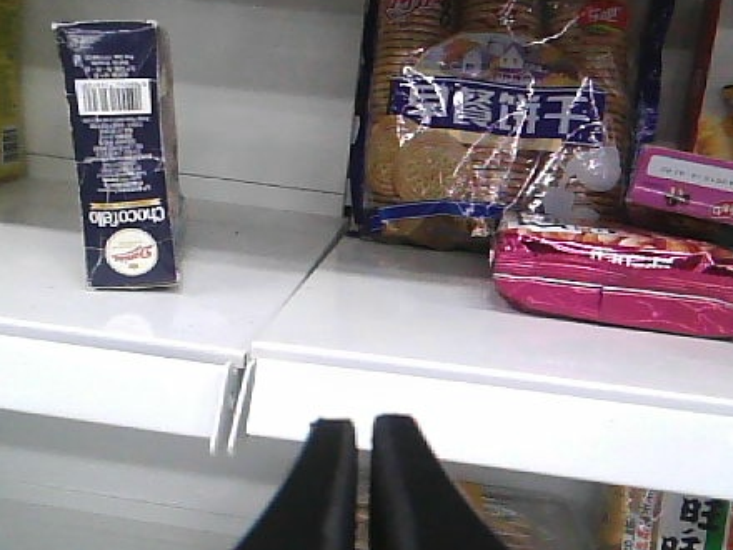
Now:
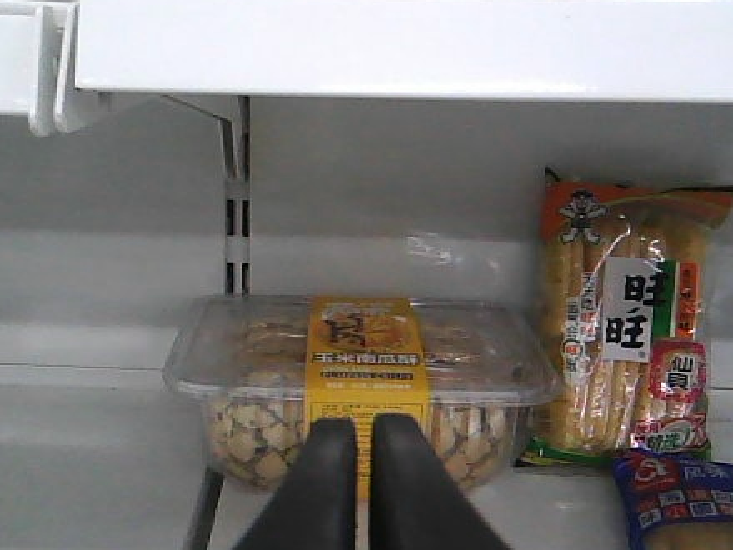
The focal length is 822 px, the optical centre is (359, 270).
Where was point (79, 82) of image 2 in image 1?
[249, 430]
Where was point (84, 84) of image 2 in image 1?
[252, 433]
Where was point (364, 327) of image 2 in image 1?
hidden
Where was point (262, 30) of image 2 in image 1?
[383, 406]
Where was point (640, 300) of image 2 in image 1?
[695, 523]
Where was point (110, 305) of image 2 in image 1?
[215, 460]
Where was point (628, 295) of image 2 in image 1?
[684, 516]
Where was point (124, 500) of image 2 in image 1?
out of view
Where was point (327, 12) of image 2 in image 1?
[432, 399]
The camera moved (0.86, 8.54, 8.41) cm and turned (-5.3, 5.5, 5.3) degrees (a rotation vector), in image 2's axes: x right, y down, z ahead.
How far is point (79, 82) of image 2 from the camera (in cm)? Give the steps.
Match in image 1: (249, 430)
Lens distortion: small
Corrected for the turn = (249, 430) rotated by (5.3, -5.5, -5.3) degrees = (182, 367)
Parallax in y = 367 − 82 = 285 px
Pixels from centre = 367 − 270 = 97 px
Depth = (focal length × move down − pixels from centre × move ahead) / parallax = (822 × 8.54 − 97 × 8.41) / 285 = (7019.88 − 815.77) / 285 = 6204.11 / 285 = 21.8 cm
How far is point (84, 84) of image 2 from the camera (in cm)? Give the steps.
Match in image 1: (252, 433)
Lens distortion: small
Corrected for the turn = (252, 433) rotated by (5.3, -5.5, -5.3) degrees = (185, 370)
Parallax in y = 370 − 84 = 286 px
Pixels from centre = 370 − 270 = 100 px
Depth = (focal length × move down − pixels from centre × move ahead) / parallax = (822 × 8.54 − 100 × 8.41) / 286 = (7019.88 − 841) / 286 = 6178.88 / 286 = 21.6 cm
